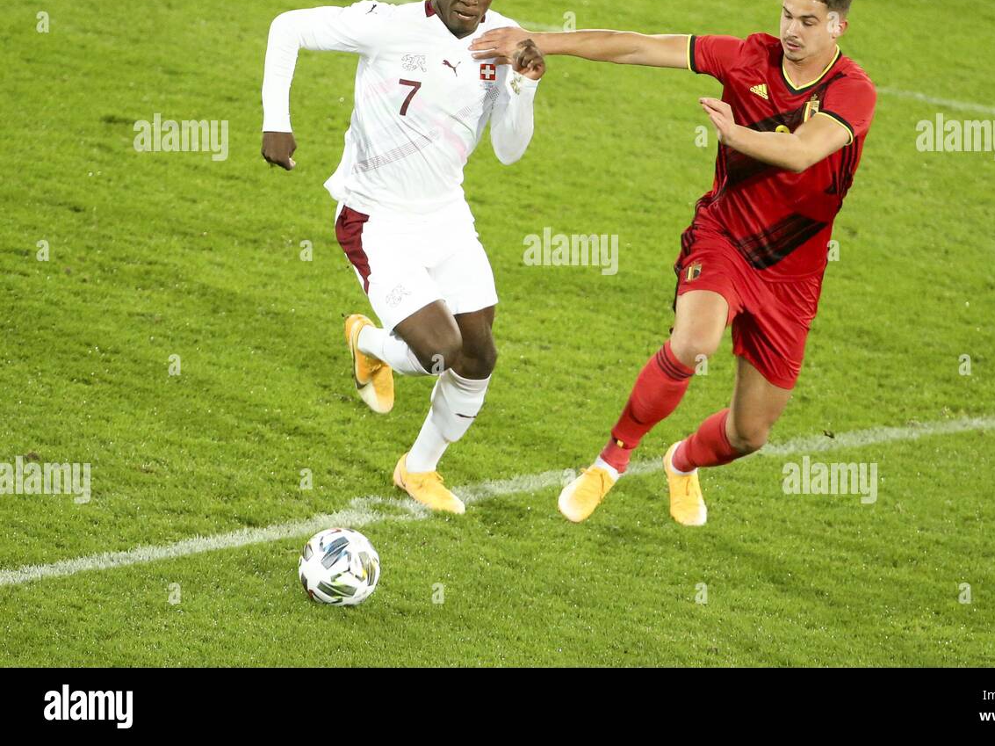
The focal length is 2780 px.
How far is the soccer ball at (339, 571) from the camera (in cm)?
1072.7
